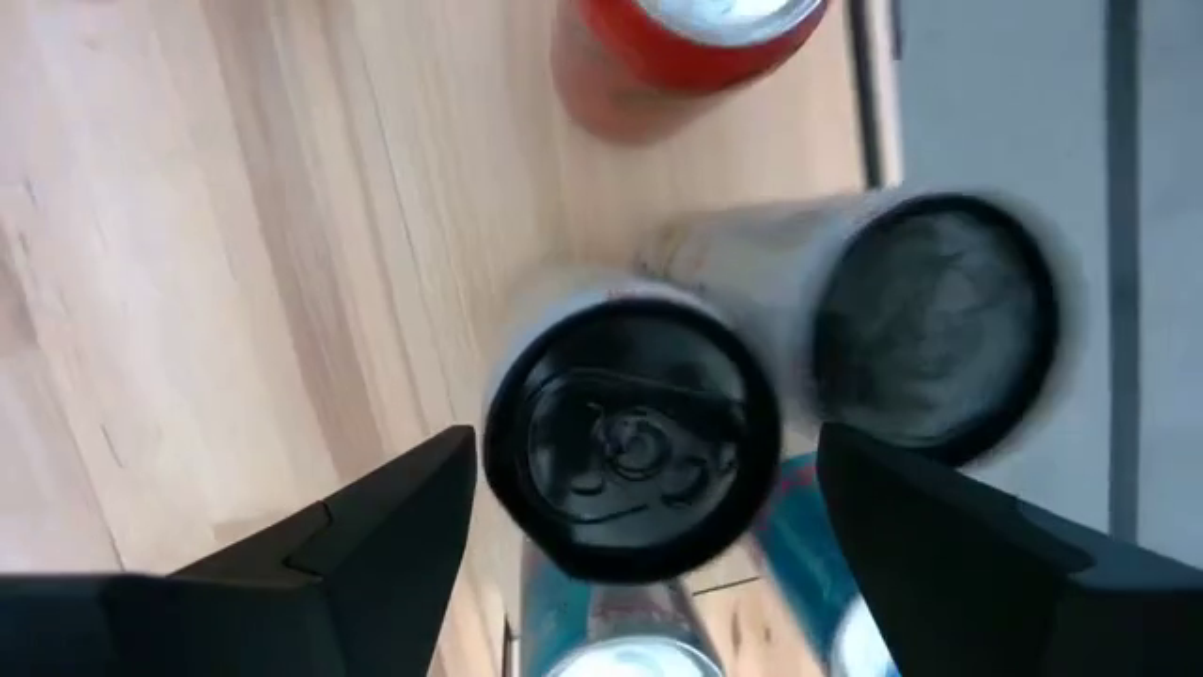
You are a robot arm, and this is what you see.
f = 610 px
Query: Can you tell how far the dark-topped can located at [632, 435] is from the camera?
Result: 4.5 inches
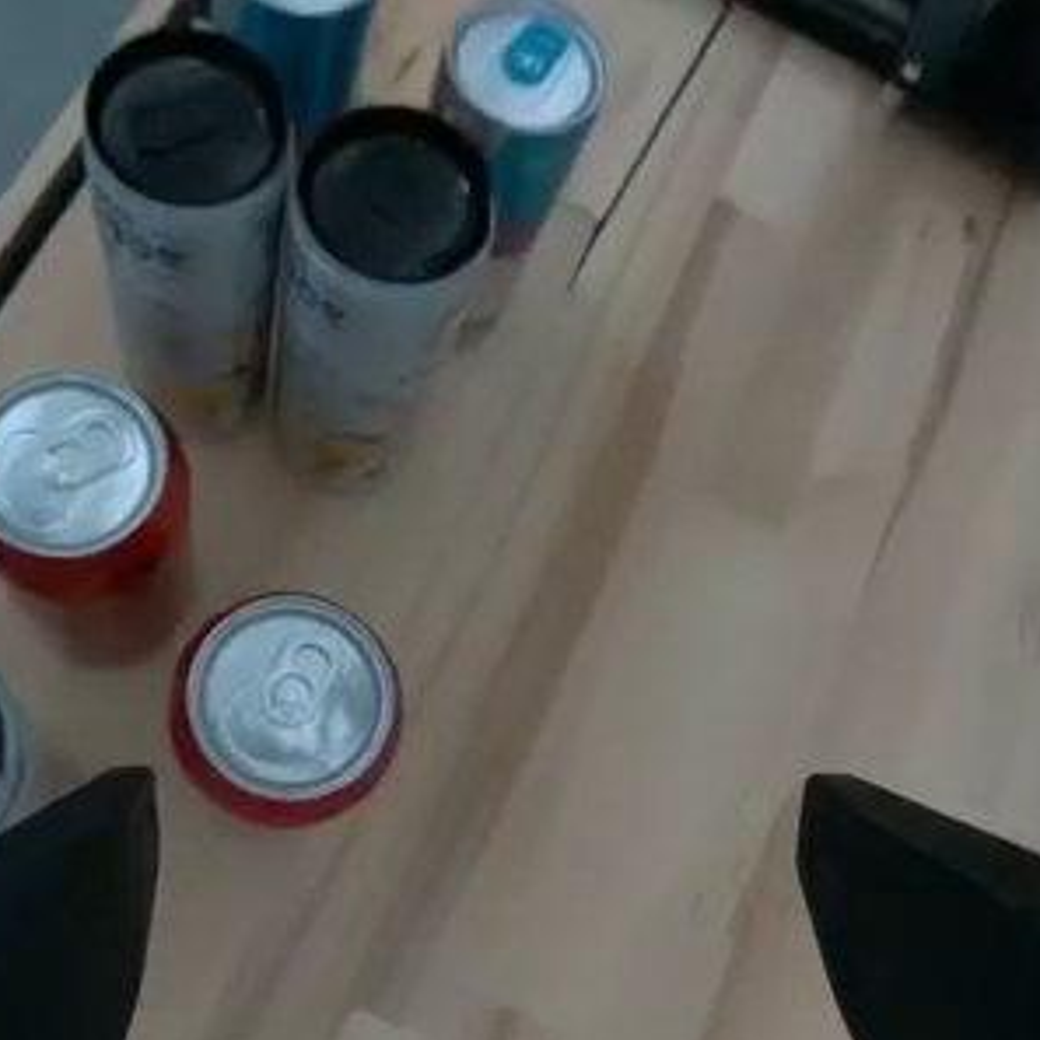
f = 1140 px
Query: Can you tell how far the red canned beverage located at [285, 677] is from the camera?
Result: 11.9 inches
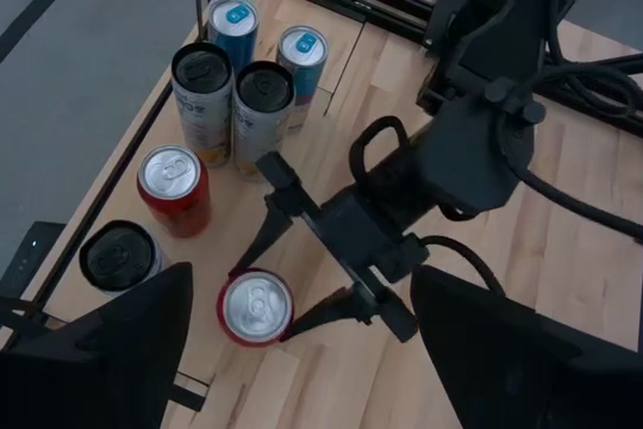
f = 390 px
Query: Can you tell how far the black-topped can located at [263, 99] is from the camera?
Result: 13.6 inches
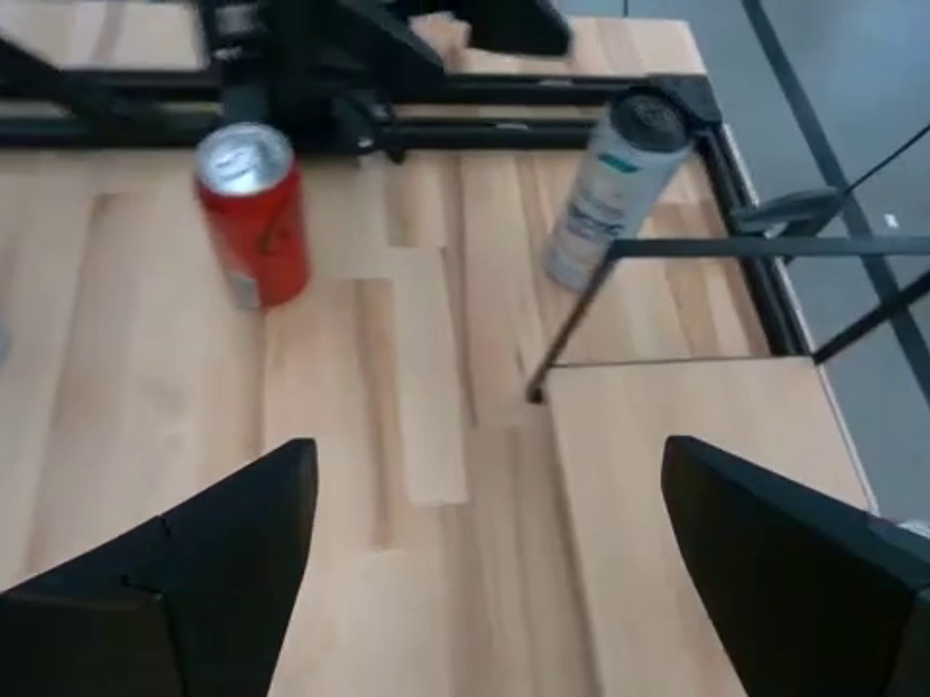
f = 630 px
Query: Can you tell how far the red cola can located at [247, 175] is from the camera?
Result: 14.3 inches
